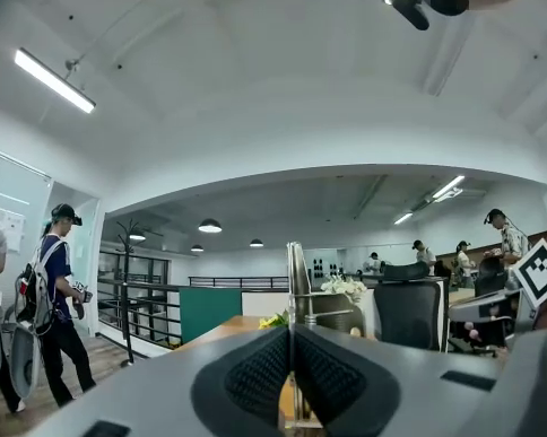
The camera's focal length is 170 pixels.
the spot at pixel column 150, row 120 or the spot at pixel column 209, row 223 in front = the spot at pixel column 150, row 120
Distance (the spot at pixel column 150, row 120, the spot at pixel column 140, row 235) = 10.8 feet
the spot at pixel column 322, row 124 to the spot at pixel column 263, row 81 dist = 4.3 feet
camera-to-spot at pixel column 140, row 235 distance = 14.1 feet
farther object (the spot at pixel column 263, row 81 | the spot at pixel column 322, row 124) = the spot at pixel column 263, row 81
